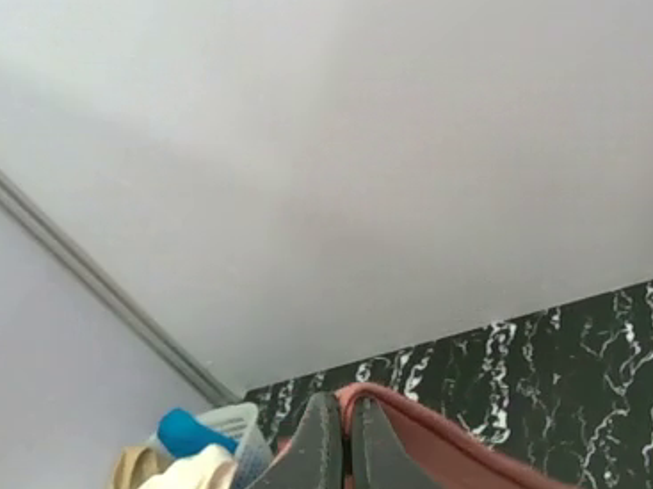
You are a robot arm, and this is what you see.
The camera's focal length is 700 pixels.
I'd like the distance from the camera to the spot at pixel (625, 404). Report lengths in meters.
0.742 meters

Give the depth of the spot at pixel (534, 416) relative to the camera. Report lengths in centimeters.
80.6 centimeters

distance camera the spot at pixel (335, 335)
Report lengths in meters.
1.091 meters

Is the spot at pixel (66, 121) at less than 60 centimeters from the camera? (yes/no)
No

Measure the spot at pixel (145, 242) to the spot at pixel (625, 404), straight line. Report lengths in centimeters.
70.5 centimeters

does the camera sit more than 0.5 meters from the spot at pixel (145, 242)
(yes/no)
Yes

